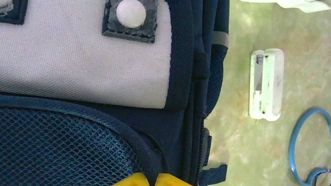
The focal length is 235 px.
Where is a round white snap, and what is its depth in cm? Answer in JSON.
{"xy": [132, 12], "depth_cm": 9.3}
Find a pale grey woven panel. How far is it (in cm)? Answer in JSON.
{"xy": [78, 64], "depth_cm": 9.1}
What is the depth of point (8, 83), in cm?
8.6
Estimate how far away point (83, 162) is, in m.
0.096
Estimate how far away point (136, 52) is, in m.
0.099
